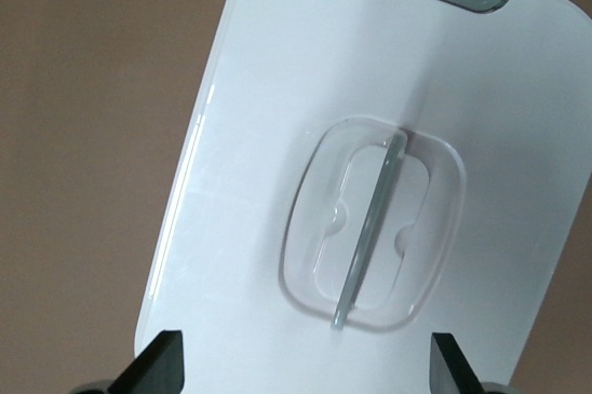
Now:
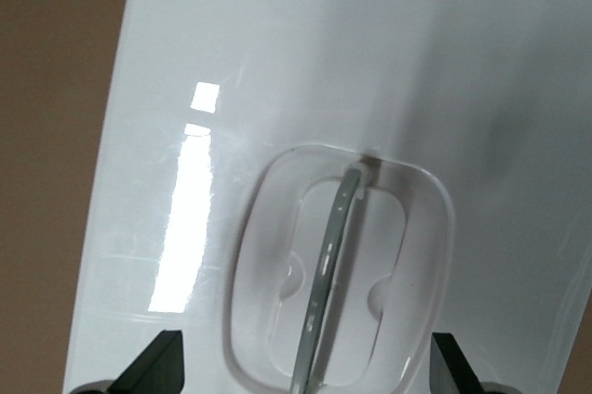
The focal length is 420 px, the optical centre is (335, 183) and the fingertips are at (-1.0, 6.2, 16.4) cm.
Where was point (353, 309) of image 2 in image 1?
[383, 247]
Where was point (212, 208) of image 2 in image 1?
[280, 161]
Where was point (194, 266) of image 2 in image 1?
[262, 205]
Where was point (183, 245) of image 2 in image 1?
[254, 188]
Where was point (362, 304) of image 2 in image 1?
[390, 244]
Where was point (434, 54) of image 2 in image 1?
[460, 57]
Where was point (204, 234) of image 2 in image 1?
[272, 181]
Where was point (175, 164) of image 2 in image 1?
[256, 123]
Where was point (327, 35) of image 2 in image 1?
[382, 34]
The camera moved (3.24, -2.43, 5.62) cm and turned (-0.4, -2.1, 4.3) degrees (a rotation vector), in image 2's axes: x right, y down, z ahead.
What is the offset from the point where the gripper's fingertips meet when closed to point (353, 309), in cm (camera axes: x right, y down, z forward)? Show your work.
Match in image 1: (383, 247)
Lens distortion: small
Corrected for the turn = (383, 247) rotated by (0.4, 2.1, -4.3) degrees = (403, 240)
Disparity in y = 240 - 309 = -69 px
Pixels from centre = 240 - 183 = 57 px
Depth = (focal length * move down - pixels from centre * move ahead) / disparity = (420 * (-2.43) - 57 * 5.62) / (-69) = (-1020.6 - 320.34) / (-69) = -1340.94 / (-69) = 19.4 cm
Right of the camera = (x - centre x) * depth / focal length = (353 - 335) * 19.4 / 420 = 0.8 cm
Down from the camera = (y - centre y) * depth / focal length = (309 - 183) * 19.4 / 420 = 5.8 cm
Offset = (right, down, depth) - fingertips = (0.8, 5.8, 19.4) - (-1.0, 6.2, 16.4) = (1.8, -0.4, 3.0) cm
Between the fingers? no
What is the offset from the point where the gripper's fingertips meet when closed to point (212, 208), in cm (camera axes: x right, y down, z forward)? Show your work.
Match in image 1: (280, 161)
Lens distortion: small
Corrected for the turn = (280, 161) rotated by (0.4, 2.1, -4.3) degrees = (294, 162)
Disparity in x = 294 - 212 = 82 px
Pixels from centre = 294 - 335 = -41 px
Depth = (focal length * move right - pixels from centre * move ahead) / disparity = (420 * 3.24 - (-41) * 5.62) / 82 = (1360.8 - (-230.42)) / 82 = 1591.22 / 82 = 19.4 cm
Right of the camera = (x - centre x) * depth / focal length = (212 - 335) * 19.4 / 420 = -5.7 cm
Down from the camera = (y - centre y) * depth / focal length = (208 - 183) * 19.4 / 420 = 1.2 cm
Offset = (right, down, depth) - fingertips = (-5.7, 1.2, 19.4) - (-1.0, 6.2, 16.4) = (-4.7, -5.0, 3.0) cm
Between the fingers? no
